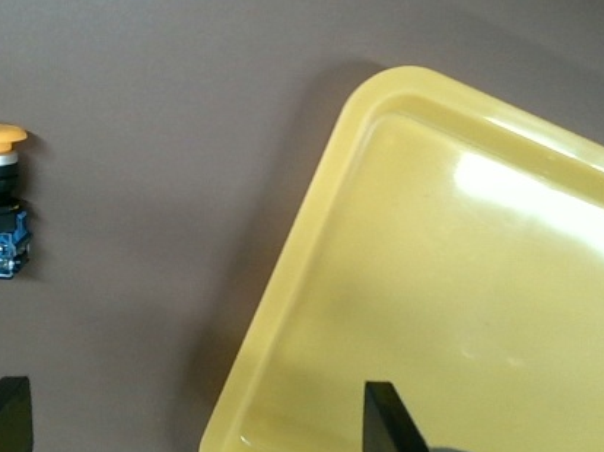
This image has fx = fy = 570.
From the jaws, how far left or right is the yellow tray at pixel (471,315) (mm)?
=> right 151 millimetres
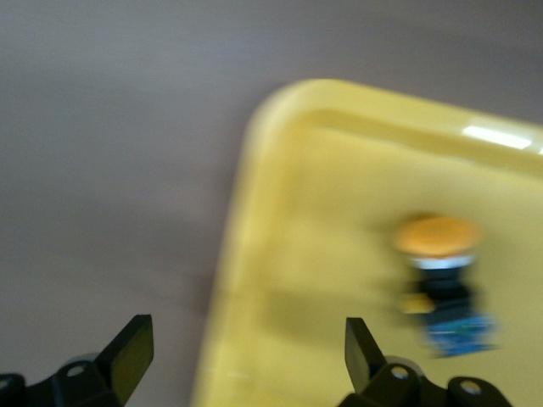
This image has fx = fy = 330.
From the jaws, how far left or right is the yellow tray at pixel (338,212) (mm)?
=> right 53 millimetres
